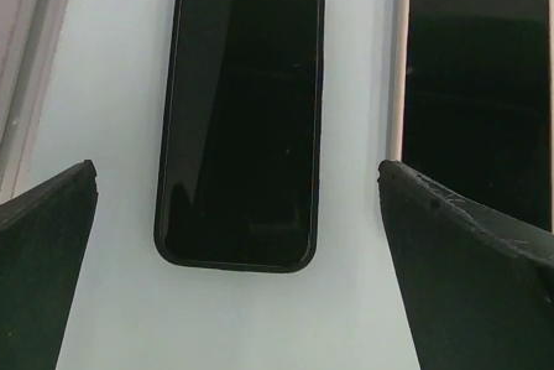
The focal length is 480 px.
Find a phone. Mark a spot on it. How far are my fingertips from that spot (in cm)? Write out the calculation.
Where the fingertips would meet: pixel (235, 171), depth ≈ 14.9 cm
Phone: pixel (239, 178), depth ≈ 22.5 cm
Ahead = object depth − fingertip depth = 22.5 − 14.9 = 7.6 cm
Right of the fingertips ≈ 0.1 cm
Down from the fingertips ≈ 1.2 cm
Distance = √(ahead² + right² + down²) = √(7.6² + 0.1² + 1.2²) = 7.7 cm
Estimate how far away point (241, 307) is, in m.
0.22
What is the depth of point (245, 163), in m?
0.23
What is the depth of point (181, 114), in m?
0.23
